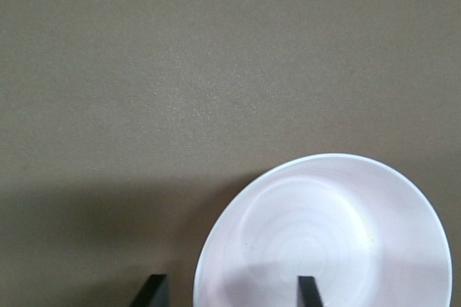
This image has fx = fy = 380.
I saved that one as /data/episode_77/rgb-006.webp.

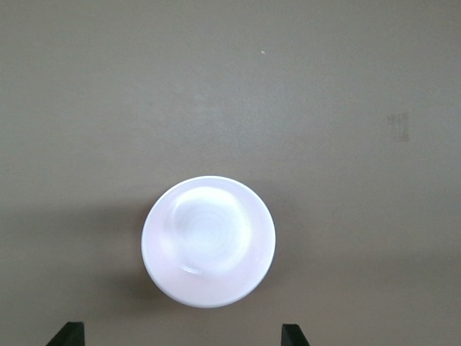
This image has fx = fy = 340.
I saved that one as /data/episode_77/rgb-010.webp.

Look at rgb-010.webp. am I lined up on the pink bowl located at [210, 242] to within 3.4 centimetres Yes
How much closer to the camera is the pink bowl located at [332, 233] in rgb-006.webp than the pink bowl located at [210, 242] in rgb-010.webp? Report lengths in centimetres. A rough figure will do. 13 centimetres
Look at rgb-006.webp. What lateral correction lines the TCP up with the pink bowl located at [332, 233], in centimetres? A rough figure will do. 5 centimetres right
